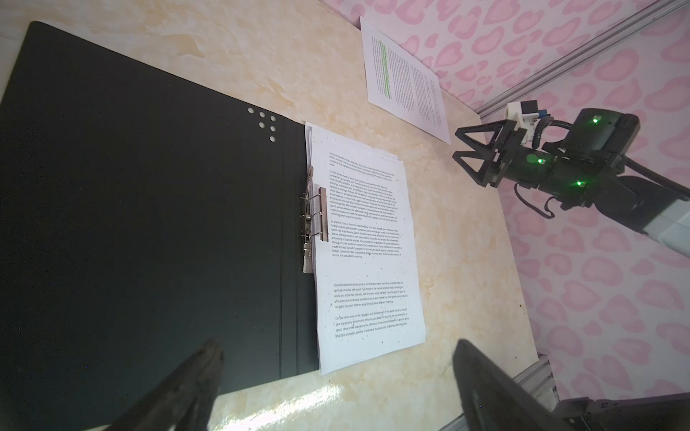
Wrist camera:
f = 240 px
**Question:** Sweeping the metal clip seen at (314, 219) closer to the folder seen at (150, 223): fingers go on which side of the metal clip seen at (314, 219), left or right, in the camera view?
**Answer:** right

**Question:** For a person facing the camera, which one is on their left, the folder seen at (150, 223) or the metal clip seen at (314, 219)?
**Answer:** the metal clip

